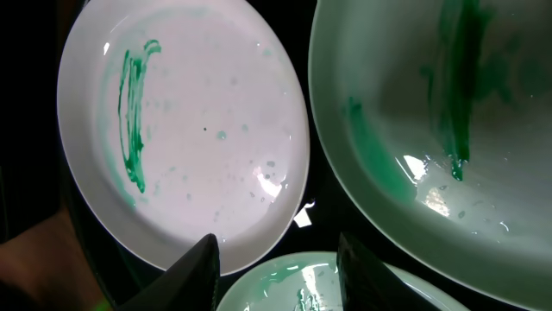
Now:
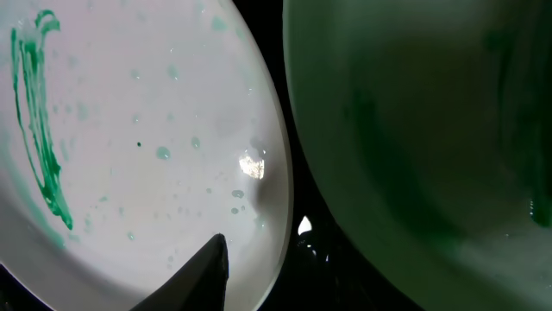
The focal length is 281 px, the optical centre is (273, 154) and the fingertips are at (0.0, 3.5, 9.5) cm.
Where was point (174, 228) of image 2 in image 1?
[225, 190]
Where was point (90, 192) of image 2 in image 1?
[163, 163]
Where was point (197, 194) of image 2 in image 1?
[242, 165]
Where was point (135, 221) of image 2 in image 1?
[194, 185]
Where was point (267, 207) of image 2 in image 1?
[290, 173]
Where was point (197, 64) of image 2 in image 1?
[254, 79]
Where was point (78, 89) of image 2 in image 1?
[166, 91]
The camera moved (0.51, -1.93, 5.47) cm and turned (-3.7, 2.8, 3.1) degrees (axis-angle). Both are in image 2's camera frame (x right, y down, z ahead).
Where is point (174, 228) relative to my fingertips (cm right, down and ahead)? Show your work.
In image 1: (225, 190)
Lens distortion: small
Without the rotation = (225, 190) rotated by (3.7, -2.8, -3.1) degrees = (213, 175)
Shift in y = 175 - 228 = -53 px
Pixels from centre = 175 - 154 = 21 px
Depth = (focal length * move down - pixels from centre * move ahead) / shift = (281 * (-1.93) - 21 * 5.47) / (-53) = (-542.33 - 114.87) / (-53) = -657.2 / (-53) = 12.4 cm
Right of the camera = (x - centre x) * depth / focal length = (174 - 273) * 12.4 / 281 = -4.4 cm
Down from the camera = (y - centre y) * depth / focal length = (228 - 154) * 12.4 / 281 = 3.3 cm
From the fingertips = (right, down, depth) - fingertips = (-4.4, 3.3, 12.4) - (0.0, 3.5, 9.5) = (-4.4, -0.2, 2.9) cm
If I closed now, would that point be between the fingertips? no
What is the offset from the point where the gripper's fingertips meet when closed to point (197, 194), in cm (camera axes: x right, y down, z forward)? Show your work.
In image 1: (242, 165)
Lens distortion: small
Without the rotation = (242, 165) rotated by (3.7, -2.8, -3.1) degrees = (228, 149)
Shift in y = 149 - 194 = -45 px
Pixels from centre = 149 - 154 = -5 px
Depth = (focal length * move down - pixels from centre * move ahead) / shift = (281 * (-1.93) - (-5) * 5.47) / (-45) = (-542.33 - (-27.35)) / (-45) = -514.98 / (-45) = 11.4 cm
Right of the camera = (x - centre x) * depth / focal length = (197 - 273) * 11.4 / 281 = -3.1 cm
Down from the camera = (y - centre y) * depth / focal length = (194 - 154) * 11.4 / 281 = 1.6 cm
From the fingertips = (right, down, depth) - fingertips = (-3.1, 1.6, 11.4) - (0.0, 3.5, 9.5) = (-3.1, -1.9, 1.9) cm
If I closed now, would that point be between the fingertips? no
